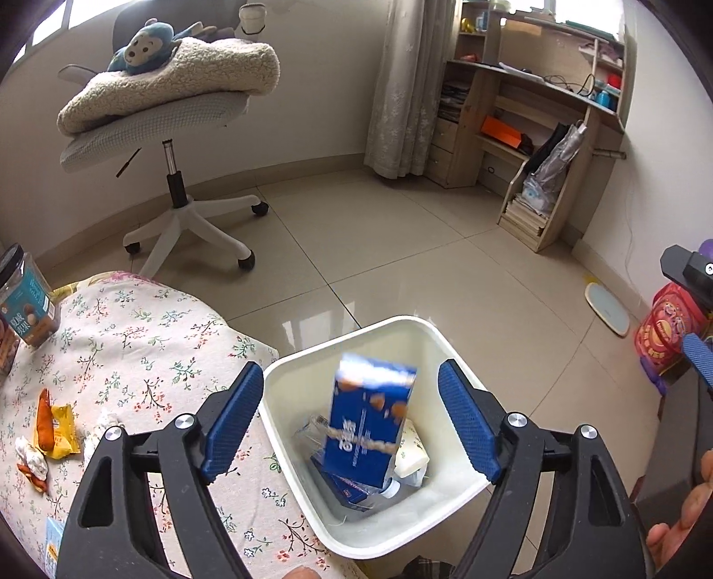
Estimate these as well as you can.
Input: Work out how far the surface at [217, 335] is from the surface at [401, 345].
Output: roughly 23 cm
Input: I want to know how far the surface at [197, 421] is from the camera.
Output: roughly 7 cm
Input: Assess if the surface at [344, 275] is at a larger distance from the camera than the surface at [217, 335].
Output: yes
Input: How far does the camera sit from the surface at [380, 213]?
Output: roughly 105 cm
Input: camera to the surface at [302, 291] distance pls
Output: roughly 73 cm
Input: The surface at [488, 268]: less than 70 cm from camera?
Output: no
